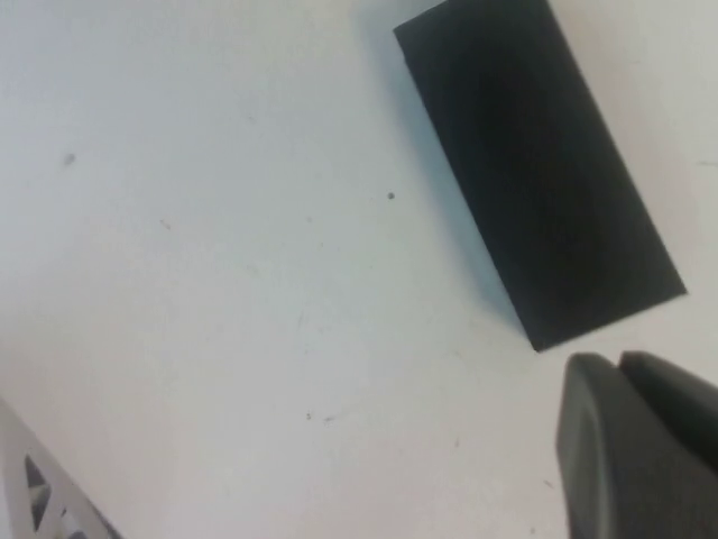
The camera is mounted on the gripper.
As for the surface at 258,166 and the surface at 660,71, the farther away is the surface at 258,166.
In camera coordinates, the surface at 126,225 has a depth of 0.389 meters.
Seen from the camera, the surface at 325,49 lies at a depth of 0.365 meters.
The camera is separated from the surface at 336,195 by 0.361 meters.
